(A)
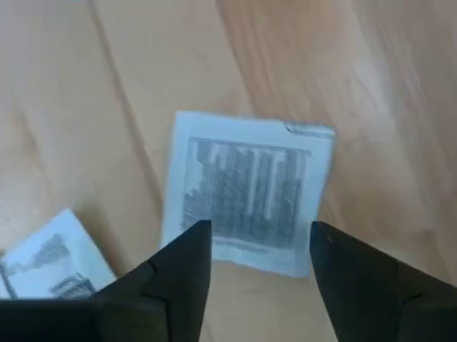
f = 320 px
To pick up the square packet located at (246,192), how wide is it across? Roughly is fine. 57 mm.
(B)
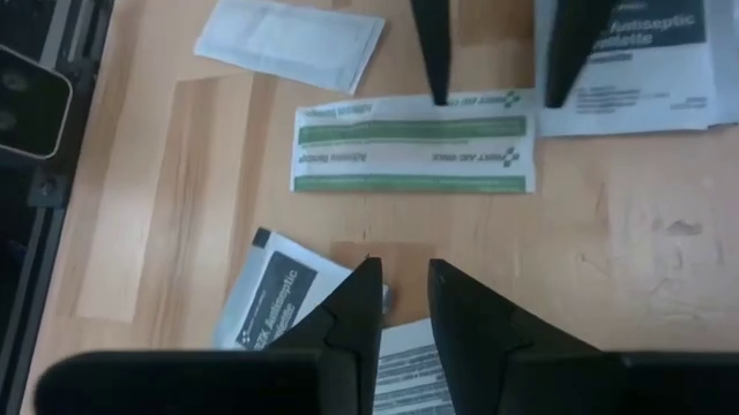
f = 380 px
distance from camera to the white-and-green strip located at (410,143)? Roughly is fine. 136 mm.
